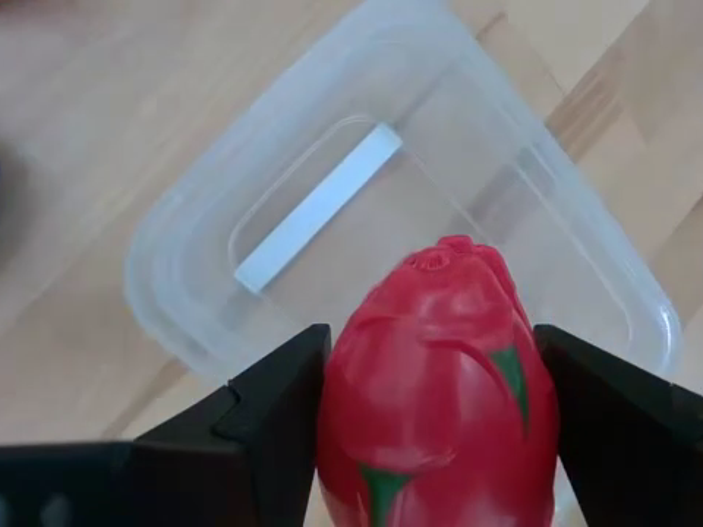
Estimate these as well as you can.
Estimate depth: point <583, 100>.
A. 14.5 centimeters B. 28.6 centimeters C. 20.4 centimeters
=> C.
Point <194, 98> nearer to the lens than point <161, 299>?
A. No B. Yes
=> A.
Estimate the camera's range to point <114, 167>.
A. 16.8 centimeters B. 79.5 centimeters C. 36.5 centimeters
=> A.
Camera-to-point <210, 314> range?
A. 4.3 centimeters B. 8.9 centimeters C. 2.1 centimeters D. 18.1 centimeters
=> D.
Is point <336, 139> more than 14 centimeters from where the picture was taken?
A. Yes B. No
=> A.
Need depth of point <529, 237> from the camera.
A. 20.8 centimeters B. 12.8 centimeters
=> A.
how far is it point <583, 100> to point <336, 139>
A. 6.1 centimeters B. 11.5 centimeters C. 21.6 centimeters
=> B.
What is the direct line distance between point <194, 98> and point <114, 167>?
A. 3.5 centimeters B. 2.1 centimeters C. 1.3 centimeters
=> A.
